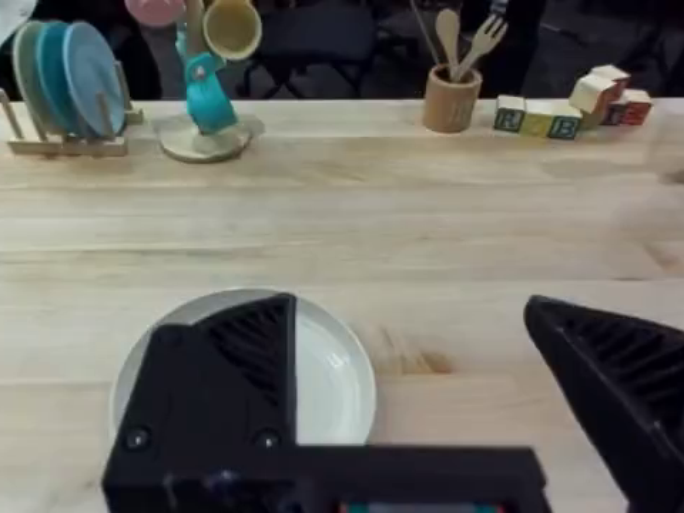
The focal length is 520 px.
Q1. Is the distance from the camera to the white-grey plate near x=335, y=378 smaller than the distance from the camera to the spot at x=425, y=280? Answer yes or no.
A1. yes

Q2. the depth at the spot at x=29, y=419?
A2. ~329 mm

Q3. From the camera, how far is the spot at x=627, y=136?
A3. ~623 mm

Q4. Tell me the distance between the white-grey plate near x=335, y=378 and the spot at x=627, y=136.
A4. ~471 mm

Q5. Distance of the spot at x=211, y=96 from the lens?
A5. ~537 mm

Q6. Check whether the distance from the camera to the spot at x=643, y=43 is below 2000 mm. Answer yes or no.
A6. no

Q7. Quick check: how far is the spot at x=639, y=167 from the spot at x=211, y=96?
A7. ~452 mm

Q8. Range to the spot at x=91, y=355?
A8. ~367 mm

